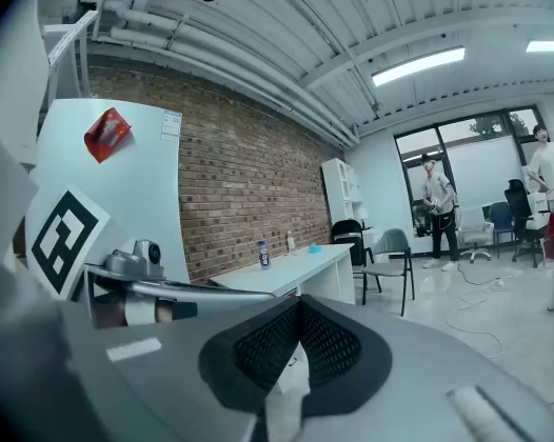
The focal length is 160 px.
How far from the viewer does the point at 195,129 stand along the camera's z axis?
1.150 meters

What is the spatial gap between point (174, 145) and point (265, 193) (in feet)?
3.597

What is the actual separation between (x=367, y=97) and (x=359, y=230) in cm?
220.4

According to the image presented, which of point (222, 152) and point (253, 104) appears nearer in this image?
point (222, 152)

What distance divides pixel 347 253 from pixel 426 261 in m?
1.984

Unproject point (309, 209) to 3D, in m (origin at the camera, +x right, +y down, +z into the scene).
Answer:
(0.412, -0.144, 2.023)

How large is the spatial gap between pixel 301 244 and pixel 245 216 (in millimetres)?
774

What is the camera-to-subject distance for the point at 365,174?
2908mm

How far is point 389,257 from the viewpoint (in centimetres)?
266.3

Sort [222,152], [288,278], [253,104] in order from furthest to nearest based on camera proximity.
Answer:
[253,104] → [222,152] → [288,278]

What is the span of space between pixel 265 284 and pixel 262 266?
31.4 centimetres

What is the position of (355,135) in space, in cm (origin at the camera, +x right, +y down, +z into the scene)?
(158.8, -180.5, 281.0)

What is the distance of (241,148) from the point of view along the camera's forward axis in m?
1.441

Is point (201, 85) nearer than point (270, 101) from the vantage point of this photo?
Yes

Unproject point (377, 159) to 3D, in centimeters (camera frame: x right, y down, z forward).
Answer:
(202.0, -127.1, 272.0)

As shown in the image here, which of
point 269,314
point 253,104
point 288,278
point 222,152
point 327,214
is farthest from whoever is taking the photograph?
point 327,214

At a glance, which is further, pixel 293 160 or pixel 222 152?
pixel 293 160

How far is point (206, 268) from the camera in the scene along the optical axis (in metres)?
1.110

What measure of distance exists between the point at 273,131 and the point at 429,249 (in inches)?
129.36

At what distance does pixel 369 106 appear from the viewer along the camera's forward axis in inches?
87.10

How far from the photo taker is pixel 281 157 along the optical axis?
1.812 meters

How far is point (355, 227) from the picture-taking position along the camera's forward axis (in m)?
1.955

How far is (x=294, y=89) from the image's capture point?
150.0 centimetres
